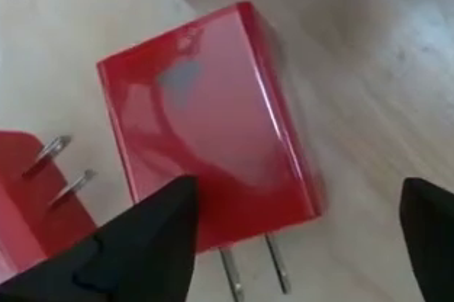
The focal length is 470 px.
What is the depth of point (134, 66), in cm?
11.5
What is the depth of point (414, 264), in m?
0.10
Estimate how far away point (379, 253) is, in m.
0.12
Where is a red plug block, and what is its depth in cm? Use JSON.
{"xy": [209, 124], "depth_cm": 11.0}
